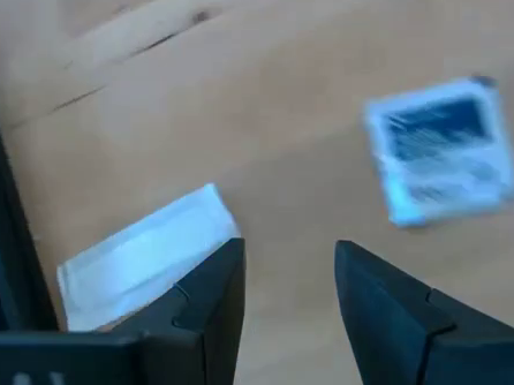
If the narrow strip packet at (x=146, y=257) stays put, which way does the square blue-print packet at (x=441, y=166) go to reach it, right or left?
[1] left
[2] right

1

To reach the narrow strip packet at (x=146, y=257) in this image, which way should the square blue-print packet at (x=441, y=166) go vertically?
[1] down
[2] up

1

